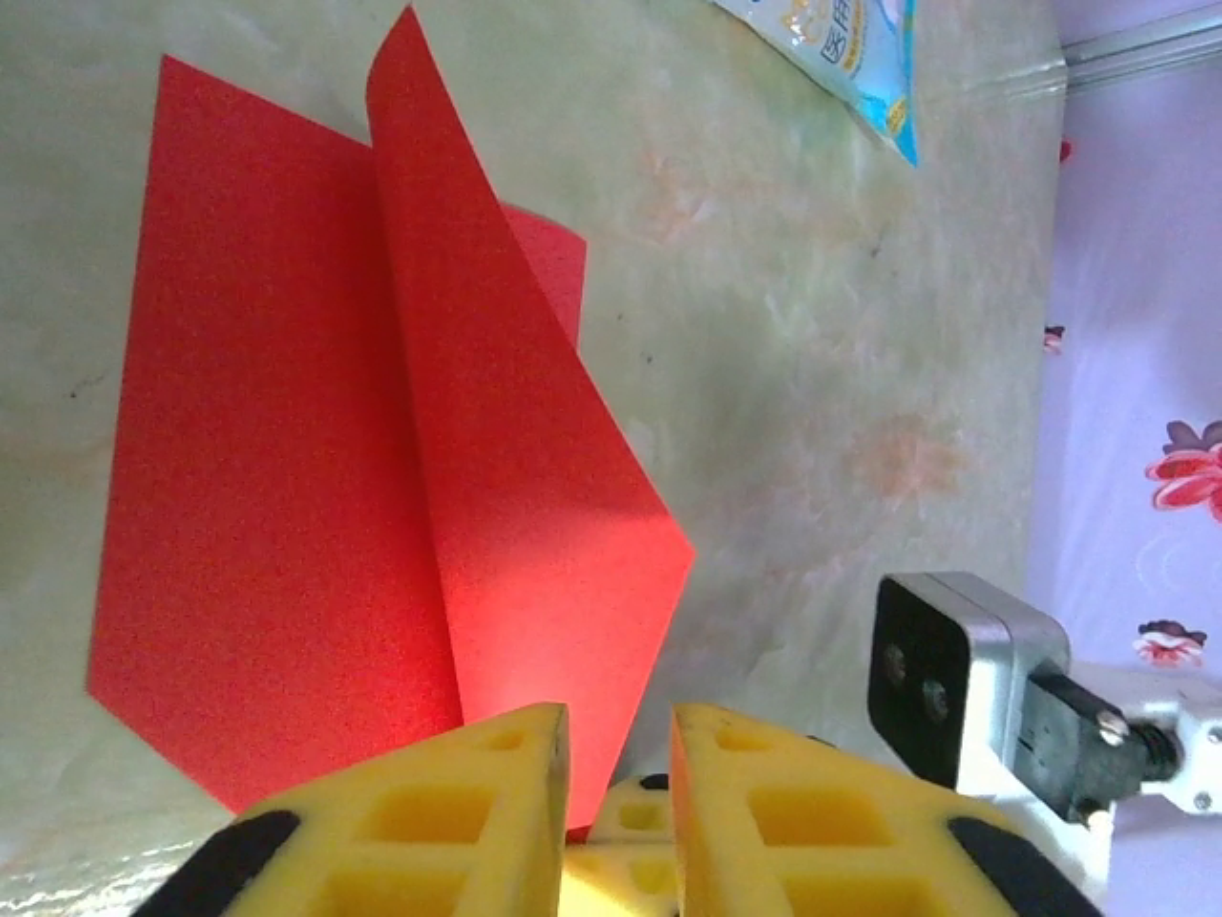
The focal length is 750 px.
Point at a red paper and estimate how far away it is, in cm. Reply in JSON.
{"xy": [375, 549], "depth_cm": 14.8}
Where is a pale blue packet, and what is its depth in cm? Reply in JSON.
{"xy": [850, 46], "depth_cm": 26.0}
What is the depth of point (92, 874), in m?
0.114
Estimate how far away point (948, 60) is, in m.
0.401
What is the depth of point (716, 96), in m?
0.234
